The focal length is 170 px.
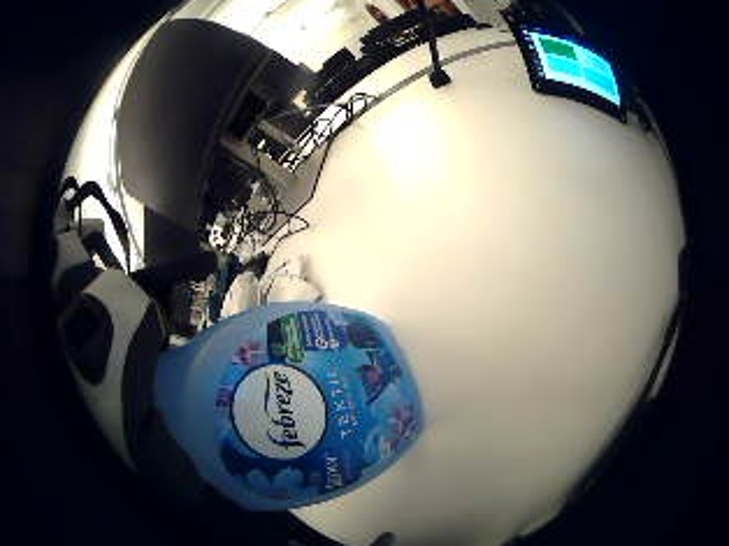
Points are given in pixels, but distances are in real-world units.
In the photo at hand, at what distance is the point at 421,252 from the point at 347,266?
0.291ft

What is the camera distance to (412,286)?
144 millimetres

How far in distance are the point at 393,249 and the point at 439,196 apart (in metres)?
0.070

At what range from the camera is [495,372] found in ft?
0.261

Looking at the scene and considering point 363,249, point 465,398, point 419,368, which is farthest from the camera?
point 363,249

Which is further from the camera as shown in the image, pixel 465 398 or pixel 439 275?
pixel 439 275

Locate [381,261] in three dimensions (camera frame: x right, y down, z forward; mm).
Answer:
(17, -11, 173)

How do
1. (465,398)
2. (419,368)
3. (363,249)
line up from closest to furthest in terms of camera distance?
(465,398), (419,368), (363,249)

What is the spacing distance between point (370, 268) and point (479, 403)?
0.480 ft

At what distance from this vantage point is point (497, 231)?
0.107 metres

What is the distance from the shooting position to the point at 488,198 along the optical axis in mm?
119

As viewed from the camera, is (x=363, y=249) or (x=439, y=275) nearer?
(x=439, y=275)

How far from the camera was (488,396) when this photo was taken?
0.076 meters

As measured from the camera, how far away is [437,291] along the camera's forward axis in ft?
0.418

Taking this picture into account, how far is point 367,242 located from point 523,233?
0.481ft

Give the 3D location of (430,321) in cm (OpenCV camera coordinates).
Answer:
(4.8, 3.6, 12.2)

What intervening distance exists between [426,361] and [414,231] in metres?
0.112

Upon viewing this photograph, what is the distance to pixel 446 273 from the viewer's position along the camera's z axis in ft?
0.419

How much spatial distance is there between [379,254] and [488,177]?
13.0cm

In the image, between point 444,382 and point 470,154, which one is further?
point 470,154

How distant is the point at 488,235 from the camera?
112mm

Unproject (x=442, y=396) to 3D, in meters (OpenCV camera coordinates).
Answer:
(0.051, 0.082, 0.095)

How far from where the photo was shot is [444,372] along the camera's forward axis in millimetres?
101
